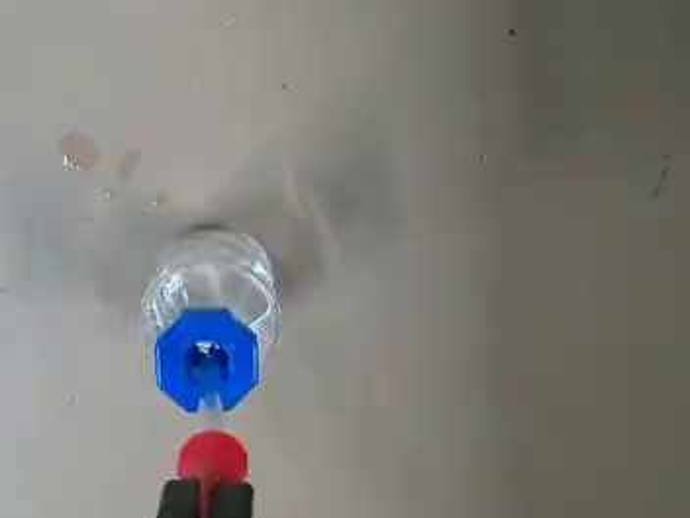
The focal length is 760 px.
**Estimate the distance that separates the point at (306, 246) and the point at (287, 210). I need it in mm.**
19 mm

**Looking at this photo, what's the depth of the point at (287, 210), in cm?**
34.7 cm

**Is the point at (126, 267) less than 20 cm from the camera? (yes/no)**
No

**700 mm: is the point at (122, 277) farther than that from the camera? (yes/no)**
No

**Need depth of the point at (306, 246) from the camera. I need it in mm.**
352 mm

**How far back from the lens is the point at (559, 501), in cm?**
39.9 cm

